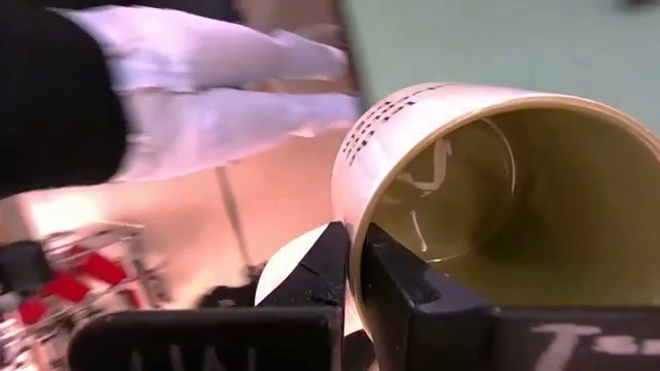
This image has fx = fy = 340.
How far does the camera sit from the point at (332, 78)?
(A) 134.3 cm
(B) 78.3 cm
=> A
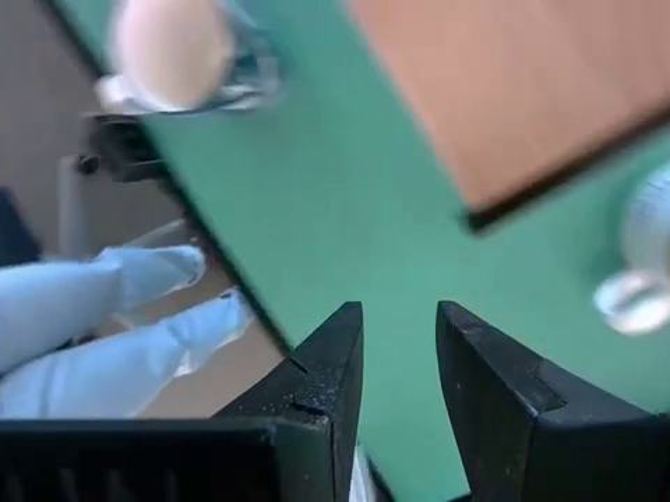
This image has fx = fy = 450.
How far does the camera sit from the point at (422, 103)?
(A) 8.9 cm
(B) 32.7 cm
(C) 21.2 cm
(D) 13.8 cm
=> C
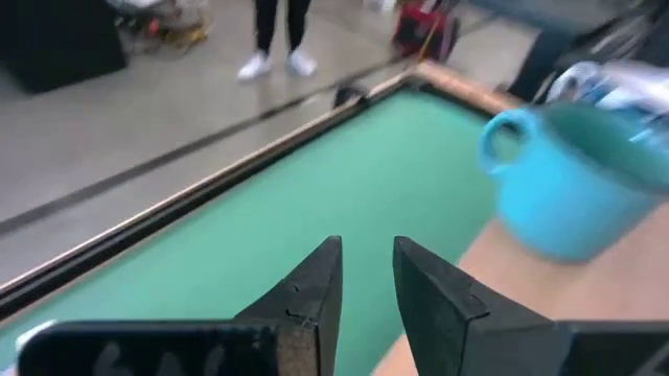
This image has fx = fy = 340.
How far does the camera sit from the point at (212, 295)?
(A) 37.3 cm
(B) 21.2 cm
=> A
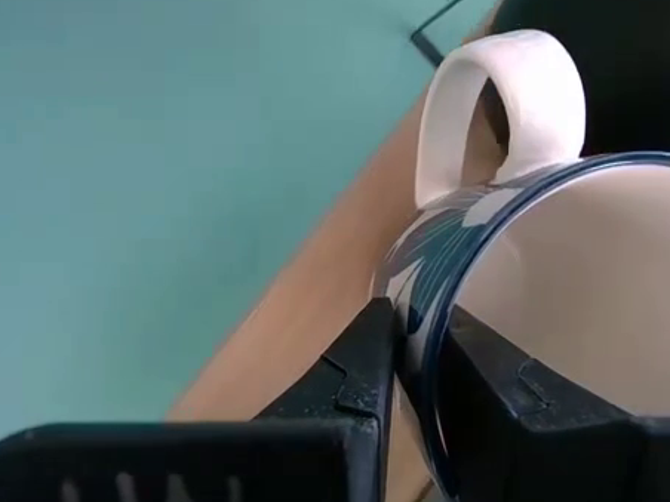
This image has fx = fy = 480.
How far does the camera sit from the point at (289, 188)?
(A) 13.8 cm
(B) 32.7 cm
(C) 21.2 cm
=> B
